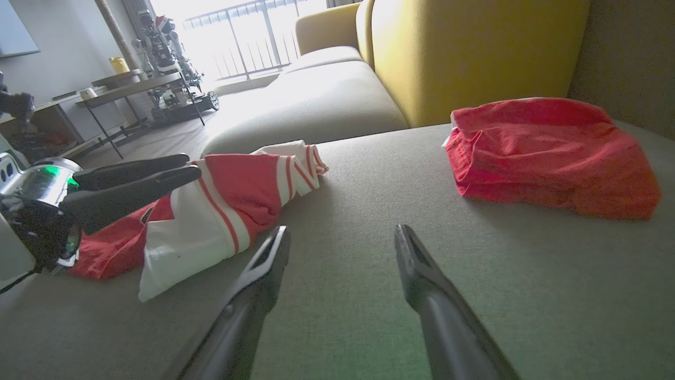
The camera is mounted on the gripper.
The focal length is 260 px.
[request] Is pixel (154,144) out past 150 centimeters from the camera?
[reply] Yes.
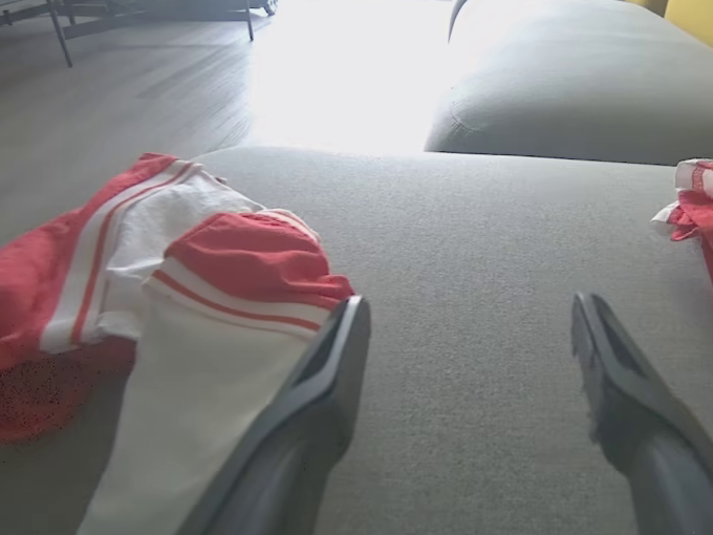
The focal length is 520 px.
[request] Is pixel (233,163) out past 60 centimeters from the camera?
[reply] No.
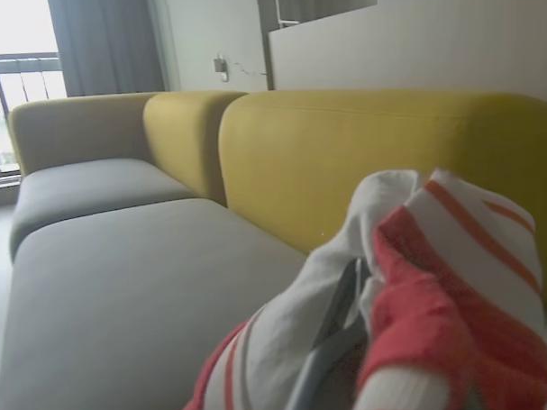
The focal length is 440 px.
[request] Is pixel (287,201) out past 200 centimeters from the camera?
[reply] No.
